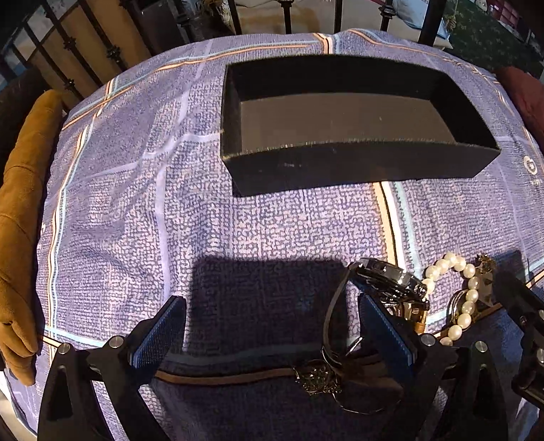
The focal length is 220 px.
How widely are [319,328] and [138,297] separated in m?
0.114

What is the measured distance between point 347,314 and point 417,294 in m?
0.040

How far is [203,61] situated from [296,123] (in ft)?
0.544

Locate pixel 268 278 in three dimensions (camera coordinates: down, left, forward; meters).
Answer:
(0.032, 0.002, 0.117)

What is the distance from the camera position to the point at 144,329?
0.069m

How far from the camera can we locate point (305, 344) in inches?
4.02

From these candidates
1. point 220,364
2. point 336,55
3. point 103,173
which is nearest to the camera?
point 220,364

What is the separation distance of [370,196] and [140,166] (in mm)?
175

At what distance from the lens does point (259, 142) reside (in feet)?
0.497

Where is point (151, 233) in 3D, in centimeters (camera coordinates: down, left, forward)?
(0.8, 8.1, 13.1)

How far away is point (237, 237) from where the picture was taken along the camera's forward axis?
0.127 m

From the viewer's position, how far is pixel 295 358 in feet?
0.325

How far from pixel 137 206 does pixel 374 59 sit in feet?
0.707

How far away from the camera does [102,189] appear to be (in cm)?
15.1

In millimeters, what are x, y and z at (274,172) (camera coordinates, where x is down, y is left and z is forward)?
(-26, -2, 116)

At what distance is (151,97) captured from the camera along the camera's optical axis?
189mm

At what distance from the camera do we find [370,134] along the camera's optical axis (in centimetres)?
14.7

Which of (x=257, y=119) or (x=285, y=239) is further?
(x=257, y=119)

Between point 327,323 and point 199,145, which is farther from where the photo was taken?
point 199,145

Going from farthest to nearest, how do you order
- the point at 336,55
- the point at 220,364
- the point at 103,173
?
the point at 103,173 → the point at 336,55 → the point at 220,364

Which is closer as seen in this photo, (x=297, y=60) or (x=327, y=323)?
(x=327, y=323)

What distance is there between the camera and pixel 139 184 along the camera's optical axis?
0.477 feet

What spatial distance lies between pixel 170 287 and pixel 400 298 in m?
0.132
